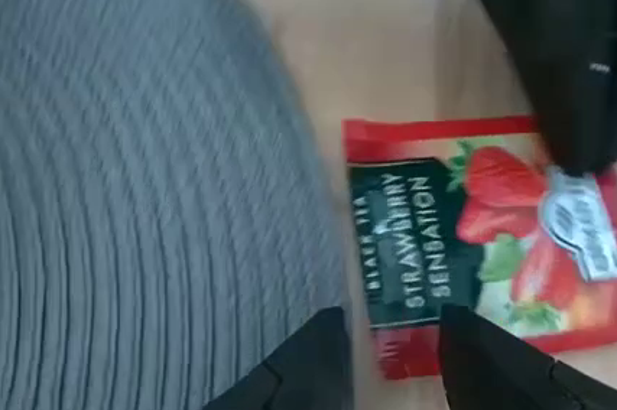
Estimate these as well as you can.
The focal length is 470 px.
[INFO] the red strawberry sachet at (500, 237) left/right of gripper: right
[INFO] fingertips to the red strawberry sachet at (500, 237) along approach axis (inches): 0.8
